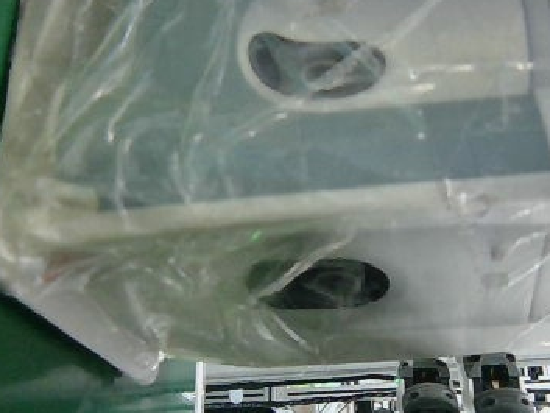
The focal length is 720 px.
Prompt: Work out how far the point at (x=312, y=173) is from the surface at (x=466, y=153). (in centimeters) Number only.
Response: 2.7

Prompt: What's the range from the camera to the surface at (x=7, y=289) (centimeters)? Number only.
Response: 14.5

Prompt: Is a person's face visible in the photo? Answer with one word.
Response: No

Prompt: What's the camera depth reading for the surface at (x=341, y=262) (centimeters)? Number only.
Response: 14.1

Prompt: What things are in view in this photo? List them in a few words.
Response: Plastic-wrapped pale object with dark oval openings, green surface, grey-and-black gripper parts

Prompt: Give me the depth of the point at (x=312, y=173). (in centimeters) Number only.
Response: 12.7

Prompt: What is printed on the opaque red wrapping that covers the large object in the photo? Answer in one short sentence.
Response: The wrapping is not opaque red; it is clear, wrinkled plastic.

